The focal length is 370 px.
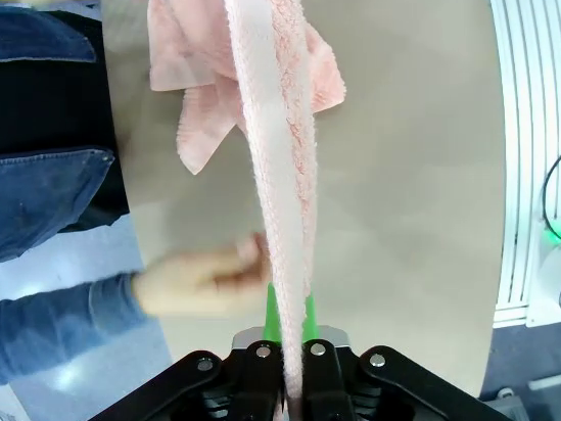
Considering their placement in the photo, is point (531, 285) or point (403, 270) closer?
point (403, 270)

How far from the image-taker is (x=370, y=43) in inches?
18.02

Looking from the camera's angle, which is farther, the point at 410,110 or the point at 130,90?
the point at 130,90

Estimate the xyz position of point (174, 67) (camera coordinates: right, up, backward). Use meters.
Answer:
(-0.163, 0.217, -0.522)

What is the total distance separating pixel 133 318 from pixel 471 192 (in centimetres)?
47.0

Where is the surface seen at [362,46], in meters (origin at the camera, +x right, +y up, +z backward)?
(0.110, 0.223, -0.461)

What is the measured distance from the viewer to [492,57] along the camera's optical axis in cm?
42.4

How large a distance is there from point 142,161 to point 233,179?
0.161 m

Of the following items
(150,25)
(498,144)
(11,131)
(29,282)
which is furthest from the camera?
(29,282)

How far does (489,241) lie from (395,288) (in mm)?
164

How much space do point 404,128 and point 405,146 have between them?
0.084 feet

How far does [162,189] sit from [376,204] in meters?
0.336

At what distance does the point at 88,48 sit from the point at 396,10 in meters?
0.474

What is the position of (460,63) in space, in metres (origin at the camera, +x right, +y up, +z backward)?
(0.245, 0.201, -0.438)

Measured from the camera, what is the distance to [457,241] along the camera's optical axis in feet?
1.667

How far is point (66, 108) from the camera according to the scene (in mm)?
460

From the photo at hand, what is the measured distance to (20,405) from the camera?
8.430 ft

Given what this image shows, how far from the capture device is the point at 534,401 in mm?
1527

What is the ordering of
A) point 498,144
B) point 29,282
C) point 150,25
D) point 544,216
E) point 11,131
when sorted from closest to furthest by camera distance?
point 11,131 → point 498,144 → point 150,25 → point 544,216 → point 29,282

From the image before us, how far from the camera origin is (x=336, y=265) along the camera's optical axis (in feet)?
1.829

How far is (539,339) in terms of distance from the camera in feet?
4.757

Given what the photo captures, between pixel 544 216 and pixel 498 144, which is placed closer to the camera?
pixel 498 144

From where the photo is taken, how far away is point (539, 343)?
145.6cm
